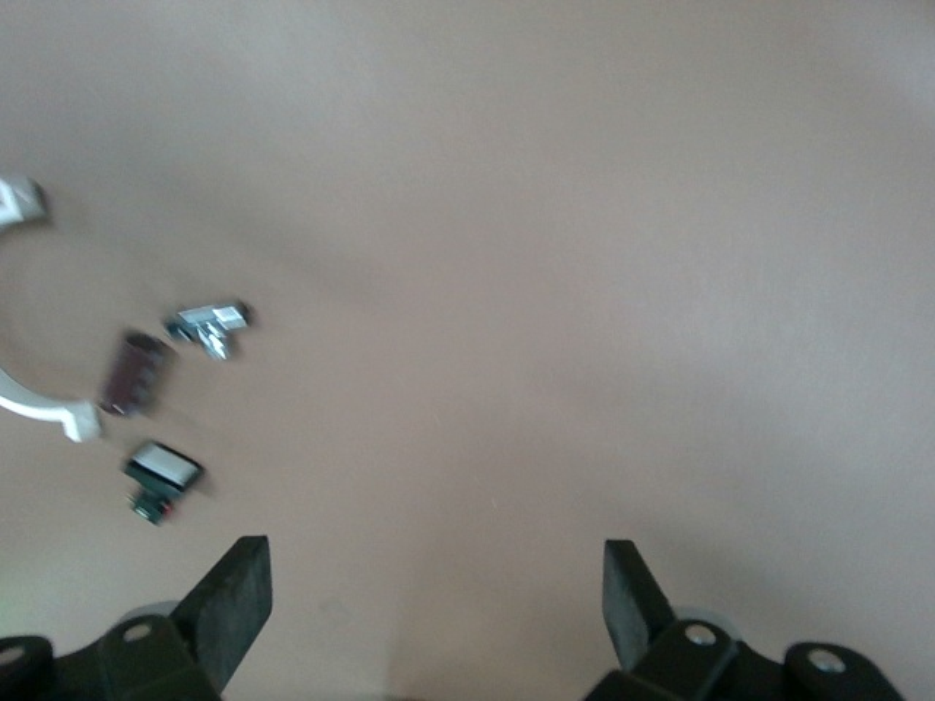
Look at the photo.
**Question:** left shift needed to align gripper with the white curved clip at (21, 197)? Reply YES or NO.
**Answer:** YES.

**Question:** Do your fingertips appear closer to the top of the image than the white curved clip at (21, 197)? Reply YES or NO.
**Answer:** NO.

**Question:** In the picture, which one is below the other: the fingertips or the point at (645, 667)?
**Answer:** The point at (645, 667).

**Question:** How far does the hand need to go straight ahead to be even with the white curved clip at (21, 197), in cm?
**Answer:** 25.7 cm.

